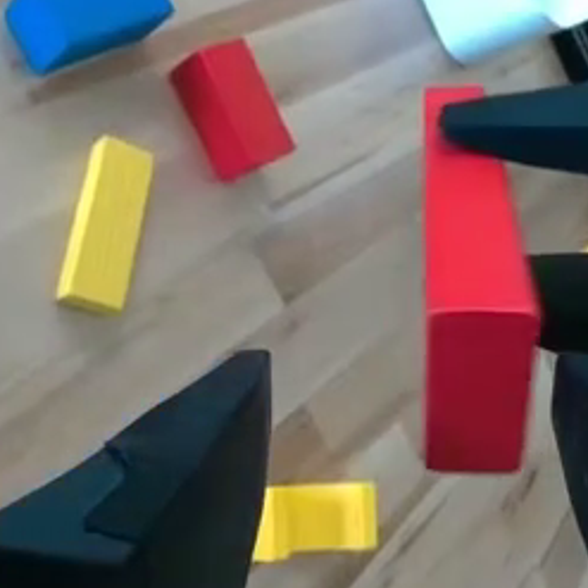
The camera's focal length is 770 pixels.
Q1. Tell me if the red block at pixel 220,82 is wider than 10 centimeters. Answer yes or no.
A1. no

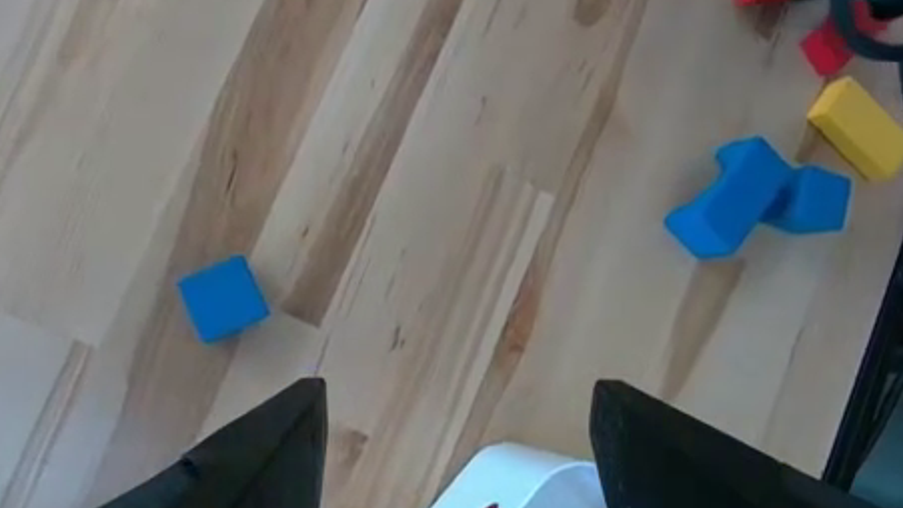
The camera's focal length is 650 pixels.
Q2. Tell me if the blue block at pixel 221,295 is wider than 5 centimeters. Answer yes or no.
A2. no

